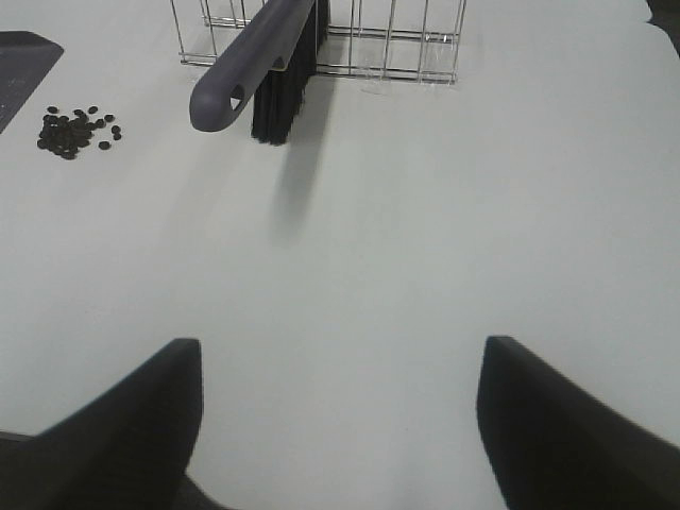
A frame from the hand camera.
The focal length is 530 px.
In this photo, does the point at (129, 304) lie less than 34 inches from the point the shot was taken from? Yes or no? yes
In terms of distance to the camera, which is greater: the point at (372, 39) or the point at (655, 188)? the point at (372, 39)
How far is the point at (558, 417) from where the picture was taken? 3.4 inches
